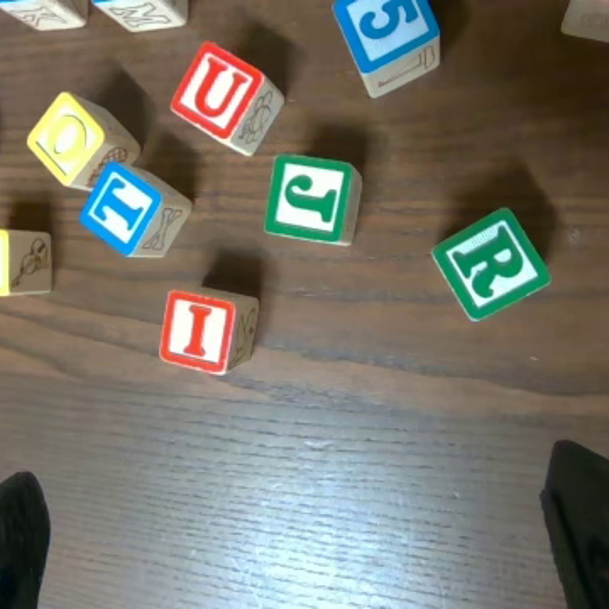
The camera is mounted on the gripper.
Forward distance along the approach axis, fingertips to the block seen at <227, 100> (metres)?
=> 0.152 metres
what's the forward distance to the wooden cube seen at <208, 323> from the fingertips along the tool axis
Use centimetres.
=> 12.3 centimetres
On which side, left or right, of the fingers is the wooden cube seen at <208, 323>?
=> Left
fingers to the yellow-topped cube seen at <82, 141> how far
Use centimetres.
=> 18.9 centimetres
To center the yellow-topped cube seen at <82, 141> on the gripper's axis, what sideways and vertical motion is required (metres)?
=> Left by 0.083 metres, then up by 0.037 metres
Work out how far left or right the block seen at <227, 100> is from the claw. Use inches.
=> Left by 0.8 inches
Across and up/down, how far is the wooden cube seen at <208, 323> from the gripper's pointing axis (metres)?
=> Left by 0.028 metres, then down by 0.028 metres
